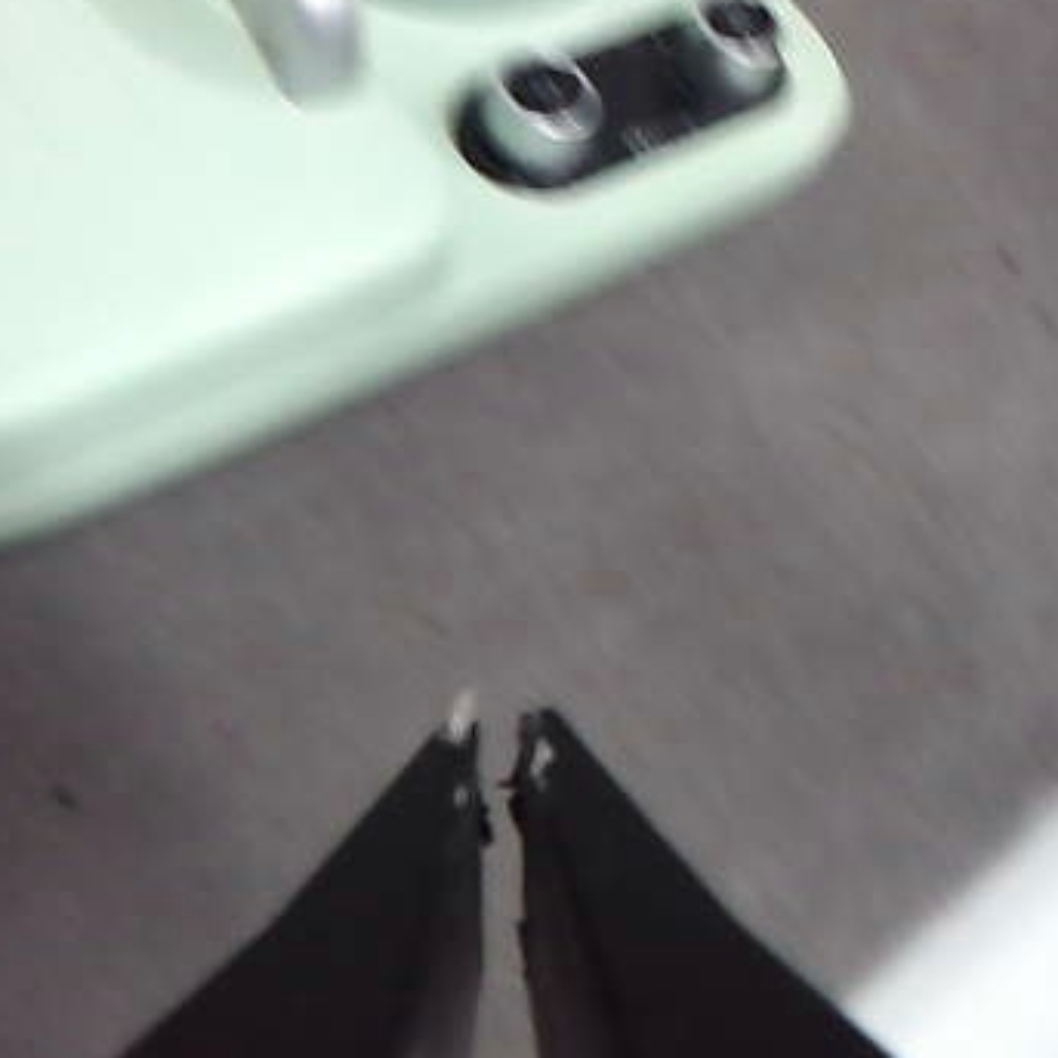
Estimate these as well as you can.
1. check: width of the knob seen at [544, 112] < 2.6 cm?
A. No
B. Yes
A
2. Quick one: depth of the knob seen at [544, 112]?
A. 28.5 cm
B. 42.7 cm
B
